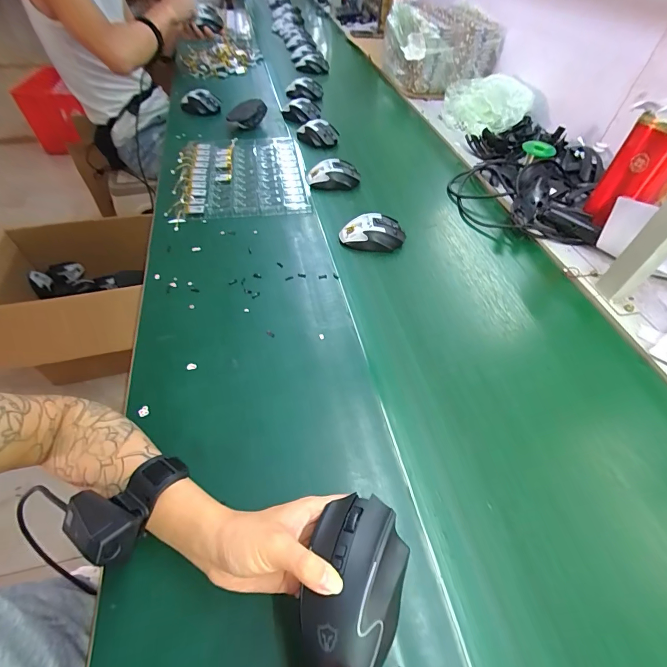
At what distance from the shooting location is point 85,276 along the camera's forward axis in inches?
52.09

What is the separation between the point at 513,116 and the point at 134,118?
1.078 metres

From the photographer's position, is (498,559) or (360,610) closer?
(360,610)

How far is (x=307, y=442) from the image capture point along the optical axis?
408mm

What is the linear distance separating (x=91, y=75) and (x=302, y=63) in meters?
0.653

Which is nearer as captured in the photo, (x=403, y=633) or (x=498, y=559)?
(x=403, y=633)

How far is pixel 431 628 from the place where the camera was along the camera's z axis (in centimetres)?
30.6

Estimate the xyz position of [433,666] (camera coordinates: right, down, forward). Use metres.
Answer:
(0.081, 0.271, 0.290)

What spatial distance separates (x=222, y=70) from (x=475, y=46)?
2.550 feet

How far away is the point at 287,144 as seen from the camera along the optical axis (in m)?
0.833

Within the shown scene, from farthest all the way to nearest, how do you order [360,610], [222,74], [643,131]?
1. [222,74]
2. [643,131]
3. [360,610]

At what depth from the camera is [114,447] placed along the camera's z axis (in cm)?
33.3

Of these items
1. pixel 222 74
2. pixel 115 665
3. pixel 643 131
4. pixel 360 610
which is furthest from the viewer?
pixel 222 74

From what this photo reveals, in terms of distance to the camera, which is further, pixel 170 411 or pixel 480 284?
pixel 480 284

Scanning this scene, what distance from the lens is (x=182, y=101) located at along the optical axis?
3.088 ft

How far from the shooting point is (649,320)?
0.553m

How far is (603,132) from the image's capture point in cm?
83.1

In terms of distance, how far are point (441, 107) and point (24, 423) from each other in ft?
3.939

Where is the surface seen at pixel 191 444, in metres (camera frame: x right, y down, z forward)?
(-0.158, 0.124, 0.396)

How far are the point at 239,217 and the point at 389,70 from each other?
3.039 feet

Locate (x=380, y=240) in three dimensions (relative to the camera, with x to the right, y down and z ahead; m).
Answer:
(0.082, -0.163, 0.623)

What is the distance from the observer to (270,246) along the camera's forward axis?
0.619 metres

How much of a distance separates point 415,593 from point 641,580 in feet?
0.743
